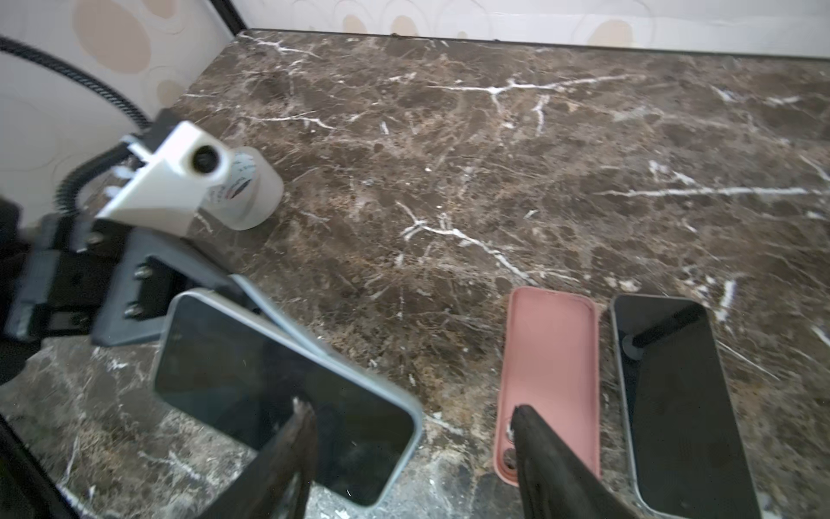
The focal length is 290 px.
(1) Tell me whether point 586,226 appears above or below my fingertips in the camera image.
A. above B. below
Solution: A. above
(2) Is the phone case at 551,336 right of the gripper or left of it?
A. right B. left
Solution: A. right
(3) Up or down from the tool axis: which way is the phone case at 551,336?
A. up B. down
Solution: B. down
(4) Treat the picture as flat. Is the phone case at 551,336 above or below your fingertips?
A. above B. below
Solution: A. above
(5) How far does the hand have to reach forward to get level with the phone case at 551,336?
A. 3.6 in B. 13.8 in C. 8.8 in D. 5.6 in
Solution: D. 5.6 in
